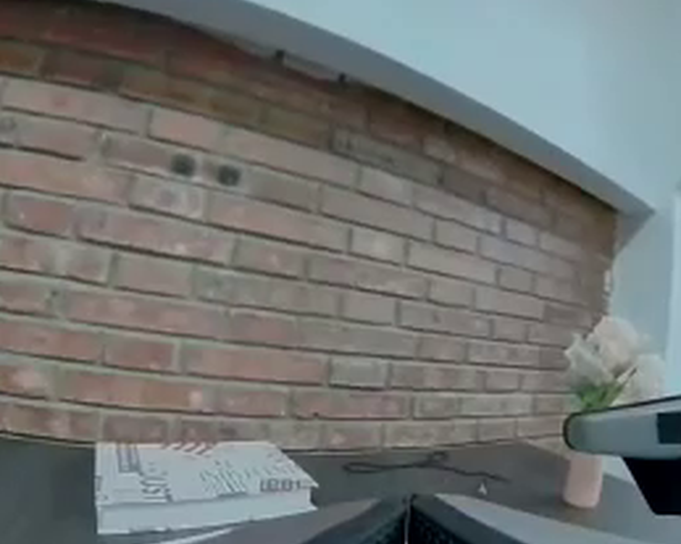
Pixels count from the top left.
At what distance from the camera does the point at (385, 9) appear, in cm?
61.8 centimetres, roughly.
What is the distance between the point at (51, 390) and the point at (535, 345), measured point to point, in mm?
Roughly 984 millimetres in a straight line.
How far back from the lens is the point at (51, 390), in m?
Around 0.537 metres.
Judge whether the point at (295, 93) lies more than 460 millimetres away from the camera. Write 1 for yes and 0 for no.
1
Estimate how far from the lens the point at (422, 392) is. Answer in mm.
It's roughly 767 millimetres from the lens.
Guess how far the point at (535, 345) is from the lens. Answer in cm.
Looks like 89.5 centimetres.
